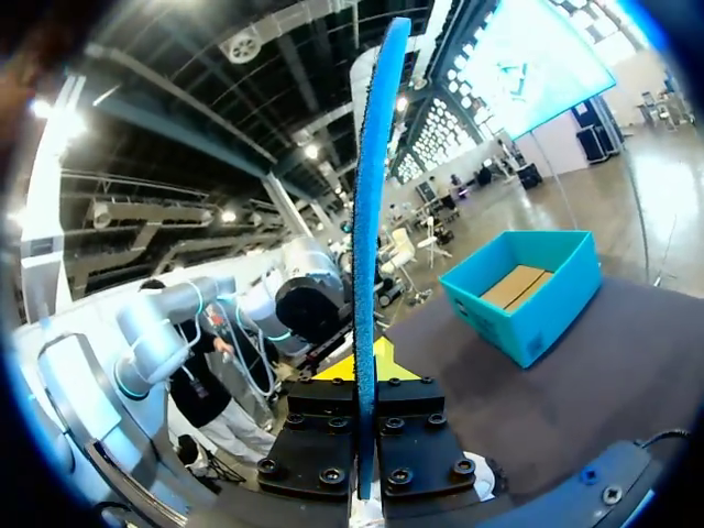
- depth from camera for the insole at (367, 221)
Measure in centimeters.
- 6.3 centimeters
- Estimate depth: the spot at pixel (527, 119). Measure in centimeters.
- 92.7 centimeters
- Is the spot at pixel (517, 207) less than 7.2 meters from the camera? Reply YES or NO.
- YES
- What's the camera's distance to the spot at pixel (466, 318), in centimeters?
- 59.1 centimeters
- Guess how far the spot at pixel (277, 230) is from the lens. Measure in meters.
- 7.152 meters
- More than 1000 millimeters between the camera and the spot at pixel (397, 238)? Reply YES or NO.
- YES
